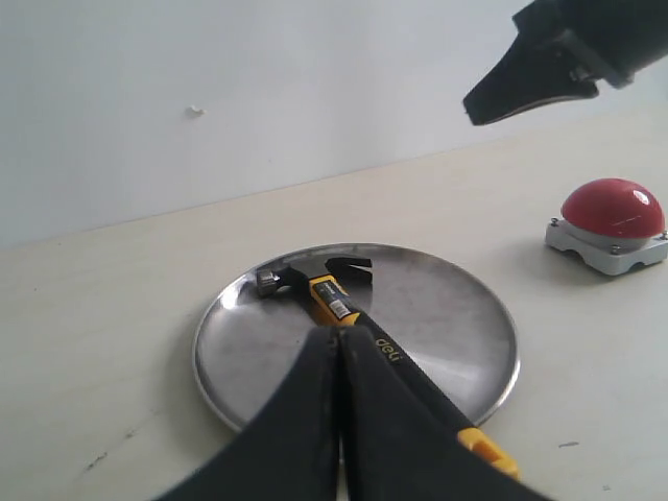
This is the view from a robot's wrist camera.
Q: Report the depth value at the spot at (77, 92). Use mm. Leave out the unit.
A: 569
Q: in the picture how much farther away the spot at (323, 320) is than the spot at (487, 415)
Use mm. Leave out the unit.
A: 109
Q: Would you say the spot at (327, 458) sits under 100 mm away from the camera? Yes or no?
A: Yes.
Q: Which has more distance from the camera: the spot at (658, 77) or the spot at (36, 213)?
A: spot at (658, 77)
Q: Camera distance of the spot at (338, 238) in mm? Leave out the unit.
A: 593
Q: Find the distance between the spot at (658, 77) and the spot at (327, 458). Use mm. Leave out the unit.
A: 1127
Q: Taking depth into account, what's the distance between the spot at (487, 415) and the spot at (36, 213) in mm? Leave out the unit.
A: 542
